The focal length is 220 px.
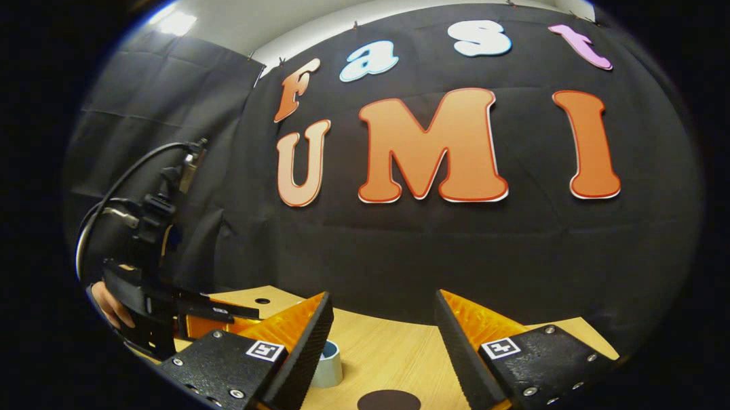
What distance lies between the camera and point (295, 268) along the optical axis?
0.702m

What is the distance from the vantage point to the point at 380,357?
0.332 metres

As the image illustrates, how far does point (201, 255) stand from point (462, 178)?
1.126 m

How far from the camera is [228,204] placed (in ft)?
2.884

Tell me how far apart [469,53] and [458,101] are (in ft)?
0.660

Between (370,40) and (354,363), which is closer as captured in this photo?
(354,363)

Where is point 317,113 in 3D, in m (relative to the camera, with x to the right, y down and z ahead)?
(-0.171, -0.358, 0.683)

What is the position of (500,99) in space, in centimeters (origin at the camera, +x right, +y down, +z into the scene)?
(29.8, -26.8, 36.3)

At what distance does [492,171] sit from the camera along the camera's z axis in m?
0.383

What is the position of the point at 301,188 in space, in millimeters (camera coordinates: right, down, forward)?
(-210, -62, 698)

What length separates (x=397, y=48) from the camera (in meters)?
0.516

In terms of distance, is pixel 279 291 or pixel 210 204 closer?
pixel 279 291

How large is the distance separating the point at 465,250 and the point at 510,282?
138mm

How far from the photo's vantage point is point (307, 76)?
0.751 metres

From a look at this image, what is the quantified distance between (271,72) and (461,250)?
1308 mm

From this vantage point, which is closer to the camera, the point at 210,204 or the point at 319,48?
the point at 319,48

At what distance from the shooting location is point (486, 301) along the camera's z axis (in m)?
0.386

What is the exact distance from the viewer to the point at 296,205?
71.0 centimetres

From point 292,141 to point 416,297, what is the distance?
2.325 feet

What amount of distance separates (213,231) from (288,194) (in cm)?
52.4

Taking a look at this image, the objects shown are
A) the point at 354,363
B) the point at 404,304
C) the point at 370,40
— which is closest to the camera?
the point at 354,363

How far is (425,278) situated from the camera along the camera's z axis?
1.531 ft

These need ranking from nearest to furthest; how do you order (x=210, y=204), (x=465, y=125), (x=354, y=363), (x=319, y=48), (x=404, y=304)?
1. (x=354, y=363)
2. (x=465, y=125)
3. (x=404, y=304)
4. (x=319, y=48)
5. (x=210, y=204)
